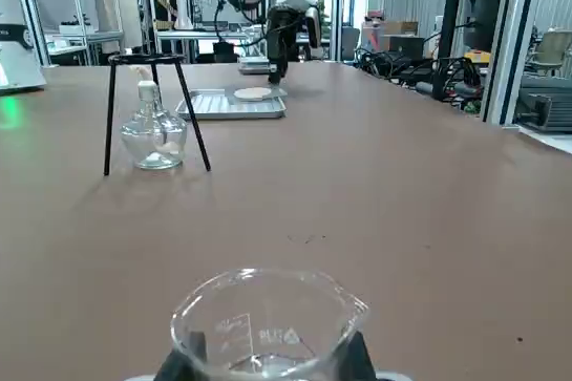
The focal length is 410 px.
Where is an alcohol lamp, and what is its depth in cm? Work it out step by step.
Location: (153, 130)
Opposite edges: (153, 81), (153, 169)
Span in the image = 169 − 81 = 88 px
Actual span ≈ 10.1 cm
Distance = focal length × actual span ÷ span in the image = 410 × 10.1 ÷ 88 = 47.1 cm
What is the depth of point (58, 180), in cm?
44.7
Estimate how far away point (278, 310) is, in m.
0.175
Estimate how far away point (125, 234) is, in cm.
33.5
